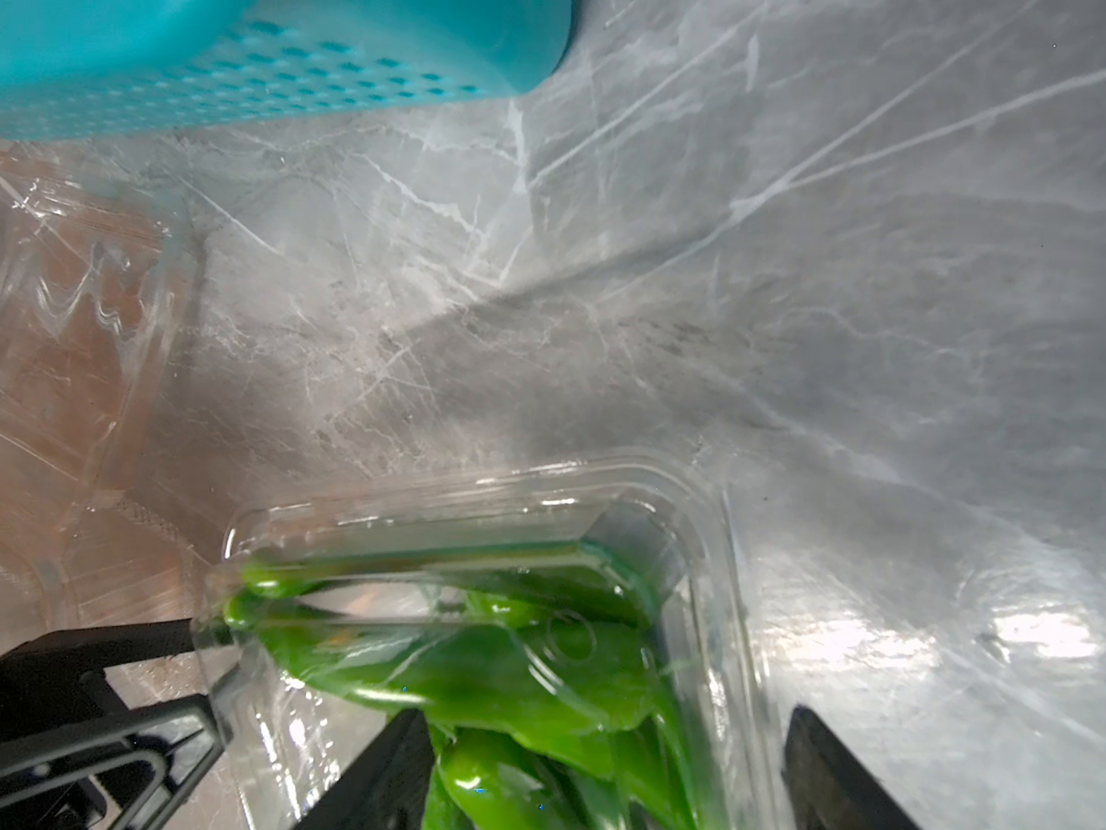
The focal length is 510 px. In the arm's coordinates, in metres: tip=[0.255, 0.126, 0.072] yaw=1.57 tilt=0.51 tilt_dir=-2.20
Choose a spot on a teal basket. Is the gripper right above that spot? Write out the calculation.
Teal basket: pixel (479, 49)
Going straight down, the gripper lands at: (694, 597)
Gap right in the image ≈ -0.040 m
Gap up in the image ≈ 0.124 m
Image right, in the arm's axes = (cos(yaw), sin(yaw)) = (cos(1.57), sin(1.57)) = (0.001, 1.000)
Image up, in the arm's axes = (-sin(yaw), cos(yaw)) = (-1.000, 0.001)
Move = gap right · image right + gap up · image up = -0.040 · (0.001, 1.000) + 0.124 · (-1.000, 0.001) = (-0.124, -0.040) m
Goal = tip + move = (0.255, 0.126) + (-0.124, -0.040) = (0.131, 0.086) m
Length of the move = √((-0.124)² + (-0.040)²) = 0.130 m
Lined up (within 0.02 m)? 0.130 ≥ 0.02, so no
